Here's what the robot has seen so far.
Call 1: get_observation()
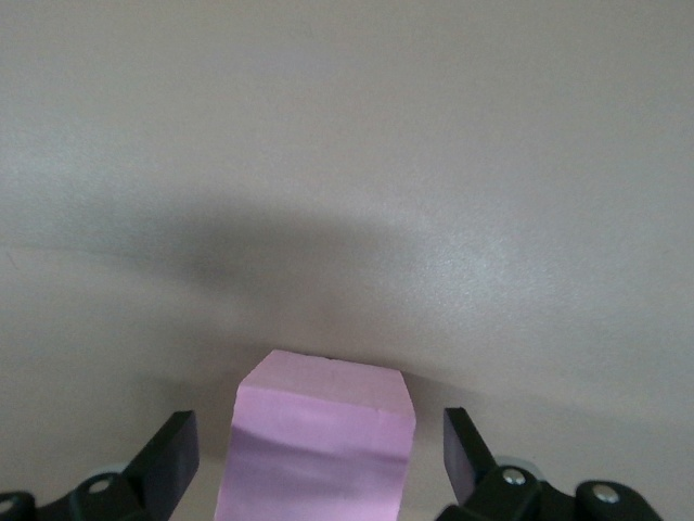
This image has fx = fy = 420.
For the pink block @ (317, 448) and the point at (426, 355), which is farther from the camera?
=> The point at (426, 355).
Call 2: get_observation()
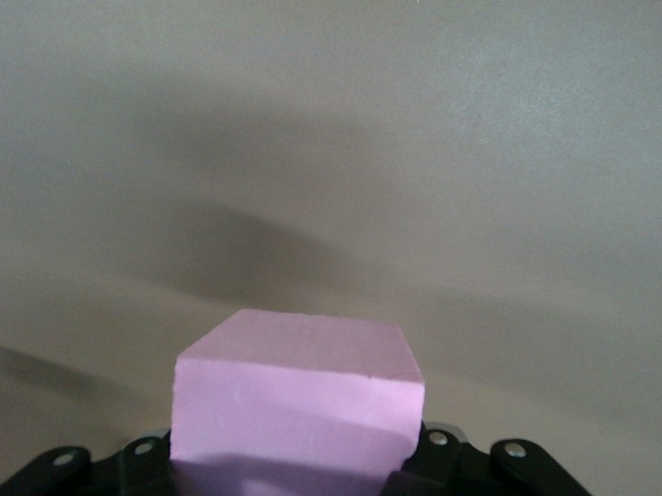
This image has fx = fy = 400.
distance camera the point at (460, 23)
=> Roughly 0.229 m.
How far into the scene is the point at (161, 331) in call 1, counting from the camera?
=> Roughly 0.205 m.
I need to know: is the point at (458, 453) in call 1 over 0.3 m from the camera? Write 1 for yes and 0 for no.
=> 0
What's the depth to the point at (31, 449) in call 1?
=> Roughly 0.207 m.
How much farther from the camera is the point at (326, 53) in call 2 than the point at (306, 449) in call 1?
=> 0.095 m.
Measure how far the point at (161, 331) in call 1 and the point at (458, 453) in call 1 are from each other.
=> Roughly 0.149 m.
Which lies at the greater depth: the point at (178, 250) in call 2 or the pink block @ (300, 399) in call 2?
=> The point at (178, 250) in call 2.
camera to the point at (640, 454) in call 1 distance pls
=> Roughly 0.201 m.
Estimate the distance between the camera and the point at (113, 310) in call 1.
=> Roughly 0.205 m.
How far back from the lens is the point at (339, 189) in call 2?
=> Roughly 0.268 m.
